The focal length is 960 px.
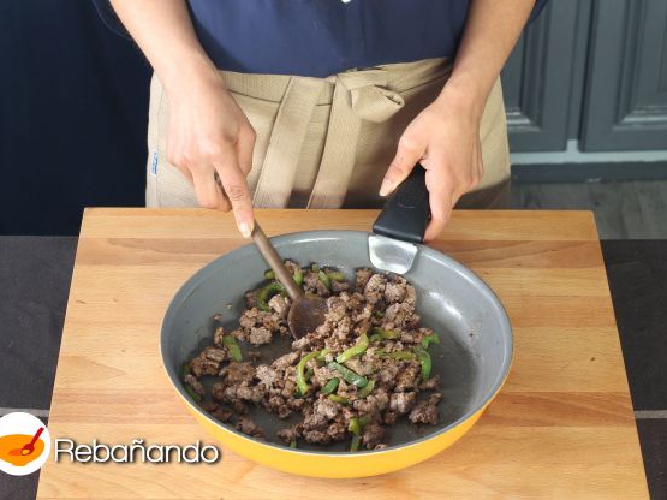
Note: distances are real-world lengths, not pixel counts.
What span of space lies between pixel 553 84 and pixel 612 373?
137 centimetres

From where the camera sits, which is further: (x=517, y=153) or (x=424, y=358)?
(x=517, y=153)

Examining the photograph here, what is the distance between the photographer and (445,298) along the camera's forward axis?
1087 millimetres

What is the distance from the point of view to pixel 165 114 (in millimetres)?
1369

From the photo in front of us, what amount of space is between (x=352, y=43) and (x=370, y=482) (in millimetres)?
546

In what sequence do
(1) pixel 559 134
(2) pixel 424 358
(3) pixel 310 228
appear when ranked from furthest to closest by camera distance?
1. (1) pixel 559 134
2. (3) pixel 310 228
3. (2) pixel 424 358

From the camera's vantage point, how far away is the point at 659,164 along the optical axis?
2512 mm

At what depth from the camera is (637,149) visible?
2.46 meters

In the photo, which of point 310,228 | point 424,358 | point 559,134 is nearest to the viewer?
point 424,358

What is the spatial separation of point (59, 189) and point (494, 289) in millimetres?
1264

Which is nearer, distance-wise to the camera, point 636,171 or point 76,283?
point 76,283

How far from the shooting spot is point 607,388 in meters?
1.03

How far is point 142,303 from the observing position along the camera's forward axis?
114 centimetres

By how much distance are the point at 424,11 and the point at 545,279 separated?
14.5 inches

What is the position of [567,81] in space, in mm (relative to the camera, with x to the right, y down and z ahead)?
(560, -403, 2283)

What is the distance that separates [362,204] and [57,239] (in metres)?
0.43

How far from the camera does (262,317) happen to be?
1.08 metres

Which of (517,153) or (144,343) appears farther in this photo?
(517,153)

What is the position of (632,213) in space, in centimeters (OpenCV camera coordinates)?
(78, -9, 248)

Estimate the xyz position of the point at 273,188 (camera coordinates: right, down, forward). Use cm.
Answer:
(-8, -8, 131)

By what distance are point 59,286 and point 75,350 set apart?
0.71 ft

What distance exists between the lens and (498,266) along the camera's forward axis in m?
1.18

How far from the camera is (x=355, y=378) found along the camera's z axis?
980 millimetres
